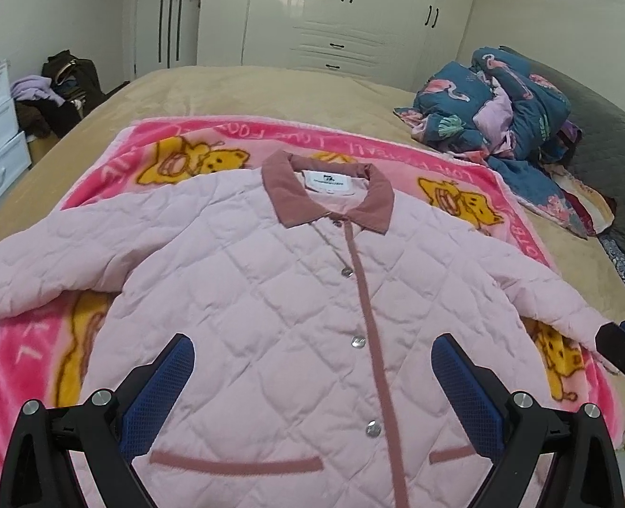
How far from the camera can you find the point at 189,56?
233.6 centimetres

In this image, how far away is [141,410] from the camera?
0.213 ft

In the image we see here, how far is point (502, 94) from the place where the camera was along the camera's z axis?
2.791 ft

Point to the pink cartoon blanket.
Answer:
(28, 359)

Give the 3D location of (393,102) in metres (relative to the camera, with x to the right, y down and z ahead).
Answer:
(0.390, -0.729, 1.229)

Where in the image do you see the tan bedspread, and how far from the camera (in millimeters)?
(263, 90), 1009 millimeters

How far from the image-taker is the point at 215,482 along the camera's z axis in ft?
0.55

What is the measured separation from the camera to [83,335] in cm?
25.0

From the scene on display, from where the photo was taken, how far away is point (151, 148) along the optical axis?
49.4cm

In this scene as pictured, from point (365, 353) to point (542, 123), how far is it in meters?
1.12

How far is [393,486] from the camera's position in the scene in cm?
18.8

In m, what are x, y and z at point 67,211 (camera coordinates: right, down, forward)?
(-0.380, -0.068, 0.329)

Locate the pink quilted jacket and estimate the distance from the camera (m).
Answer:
(291, 335), 0.293 m

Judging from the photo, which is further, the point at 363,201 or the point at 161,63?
the point at 161,63

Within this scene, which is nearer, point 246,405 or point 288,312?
point 246,405

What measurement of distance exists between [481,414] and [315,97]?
1.17 m

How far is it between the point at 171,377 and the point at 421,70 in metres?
3.04

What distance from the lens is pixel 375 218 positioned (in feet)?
1.49

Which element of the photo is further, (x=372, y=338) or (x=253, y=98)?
(x=253, y=98)

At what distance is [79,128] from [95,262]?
28.28 inches
